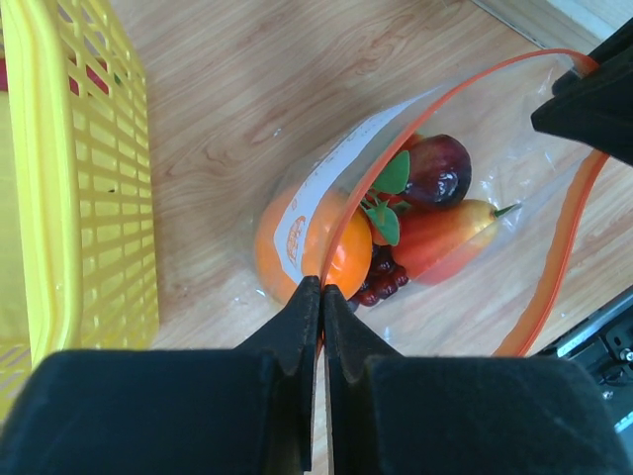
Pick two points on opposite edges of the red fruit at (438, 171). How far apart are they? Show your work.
Physical size ≈ 5.2 cm
Endpoints: (430, 210), (446, 134)
Apparent size = √((446 - 430)² + (210 - 134)²) = 78 px
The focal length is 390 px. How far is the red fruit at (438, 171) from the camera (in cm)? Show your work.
Distance from the camera = focal length × physical size / apparent size = 390 × 5.2 / 78 = 26.0 cm
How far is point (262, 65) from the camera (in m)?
0.37
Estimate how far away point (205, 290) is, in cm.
37.8
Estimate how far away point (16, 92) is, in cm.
13.5
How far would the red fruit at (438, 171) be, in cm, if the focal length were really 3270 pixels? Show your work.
Distance from the camera = focal length × physical size / apparent size = 3270 × 5.2 / 78 = 218.0 cm
